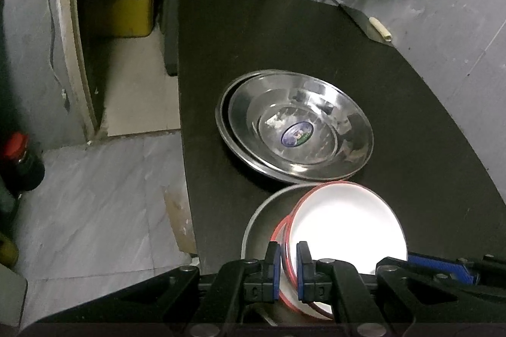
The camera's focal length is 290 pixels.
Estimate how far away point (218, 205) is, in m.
0.248
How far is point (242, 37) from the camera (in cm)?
42.2
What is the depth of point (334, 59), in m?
0.462
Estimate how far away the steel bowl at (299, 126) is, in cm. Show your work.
True span ≈ 16.7 cm
Edge pixels: (222, 99), (371, 151)
Span in the image = √((371 - 222)² + (151 - 99)²) = 158 px
Distance from the camera = focal length · true span / span in the image = 290 · 16.7 / 158 = 30.7 cm
